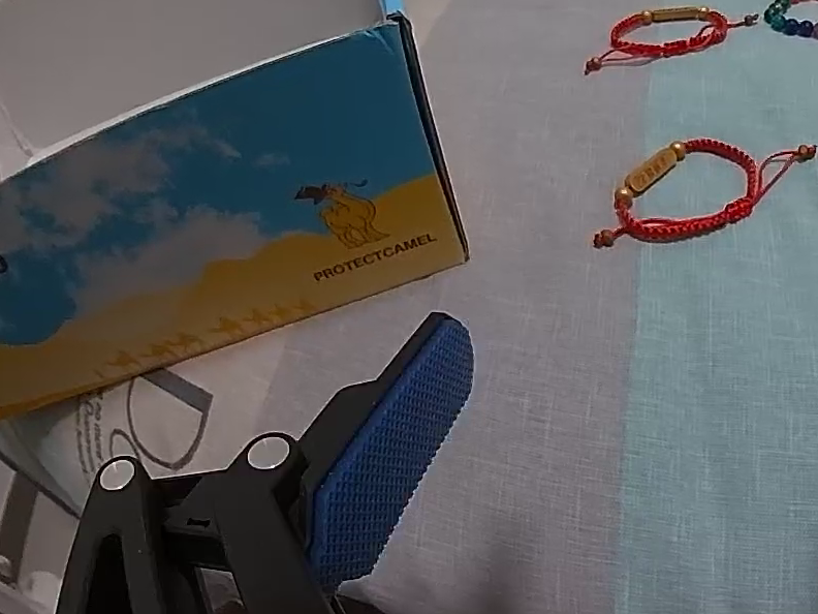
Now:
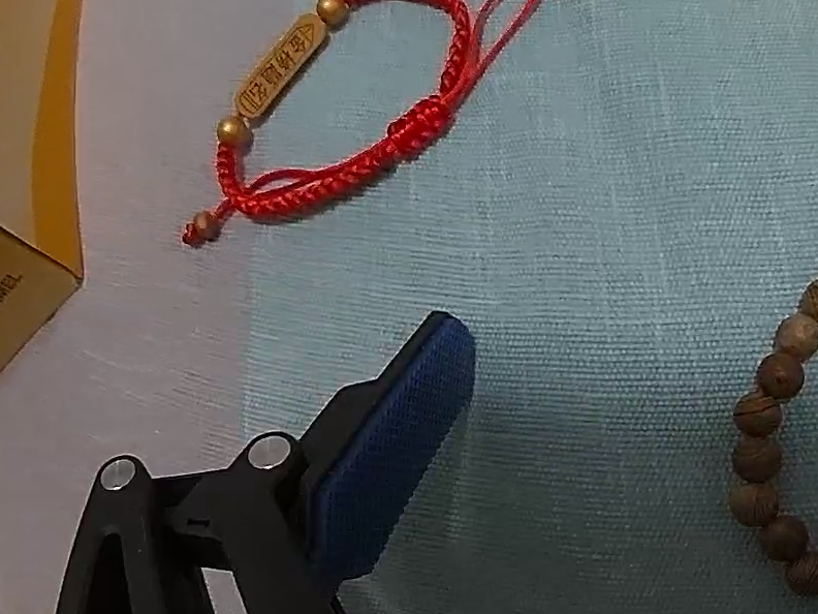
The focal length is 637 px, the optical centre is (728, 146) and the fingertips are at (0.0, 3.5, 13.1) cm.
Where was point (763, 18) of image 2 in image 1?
out of view
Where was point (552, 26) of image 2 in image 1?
[796, 177]
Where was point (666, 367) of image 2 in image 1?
out of view
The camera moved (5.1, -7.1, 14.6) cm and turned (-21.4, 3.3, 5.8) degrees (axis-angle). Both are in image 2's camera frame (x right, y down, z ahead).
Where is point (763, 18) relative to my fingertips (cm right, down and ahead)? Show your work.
In image 1: out of view, so can't triangulate
Depth ≈ 14.2 cm
Right of the camera = (x - centre x) · depth / focal length = (763 - 728) · 14.2 / 637 = 0.8 cm
Down from the camera = (y - centre y) · depth / focal length = (18 - 146) · 14.2 / 637 = -2.9 cm
From the fingertips = (right, down, depth) - fingertips = (0.8, -2.9, 14.2) - (0.0, 3.5, 13.1) = (0.8, -6.4, 1.1) cm
Would closing now pinch that exact spot? no
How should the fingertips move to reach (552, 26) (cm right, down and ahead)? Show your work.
In image 1: (796, 177)
Lens distortion: small
With the camera's turn undone = (796, 177) rotated by (21.4, -3.3, -5.8) degrees = (752, -73)
Parallax in x = 752 - 552 = 200 px
Pixels from centre = 752 - 728 = 24 px
Depth = (focal length · move right - pixels from centre · move ahead) / parallax = (637 · 5.1 - 24 · 14.6) / 200 = (3248.7 - 350.4) / 200 = 2898.3 / 200 = 14.5 cm
Right of the camera ≈ -4.2 cm
Down from the camera ≈ -2.8 cm
From the fingertips = (right, down, depth) - fingertips = (-4.2, -2.8, 14.5) - (0.0, 3.5, 13.1) = (-4.2, -6.3, 1.4) cm
Would closing now pinch that exact spot? no
